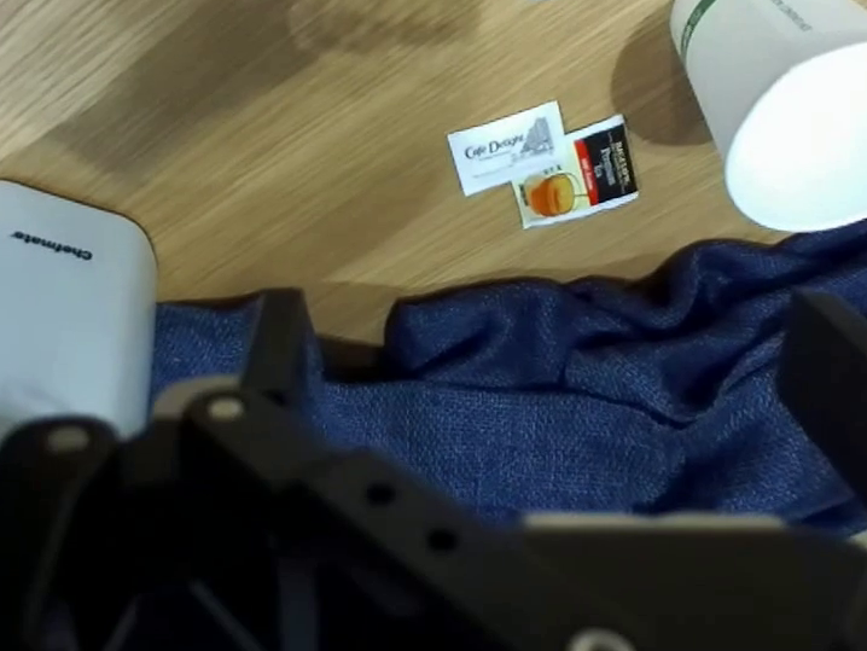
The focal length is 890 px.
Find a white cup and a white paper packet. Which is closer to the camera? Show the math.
White cup: at (814, 86), depth ≈ 31.6 cm
White paper packet: at (501, 151), depth ≈ 44.8 cm
Depths: 31.6 < 44.8
Closer to the camera: white cup
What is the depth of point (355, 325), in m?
0.53
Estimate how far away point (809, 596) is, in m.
0.09
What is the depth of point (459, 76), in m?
0.42
